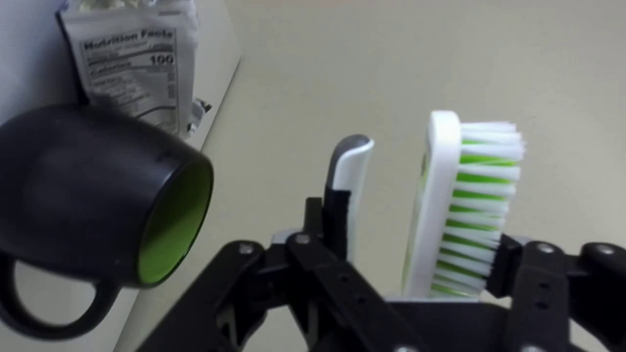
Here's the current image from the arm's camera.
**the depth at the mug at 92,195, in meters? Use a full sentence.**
Along the camera's viewing axis, the mug at 92,195 is 0.181 meters out.

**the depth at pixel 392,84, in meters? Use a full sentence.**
Along the camera's viewing axis, pixel 392,84 is 0.541 meters out.

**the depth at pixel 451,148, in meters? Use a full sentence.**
Along the camera's viewing axis, pixel 451,148 is 0.119 meters out.

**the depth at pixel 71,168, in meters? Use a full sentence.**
Along the camera's viewing axis, pixel 71,168 is 0.183 meters out.

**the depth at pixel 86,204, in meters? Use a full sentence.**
Along the camera's viewing axis, pixel 86,204 is 0.180 meters out.

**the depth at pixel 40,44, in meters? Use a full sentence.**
Along the camera's viewing axis, pixel 40,44 is 0.206 meters out.

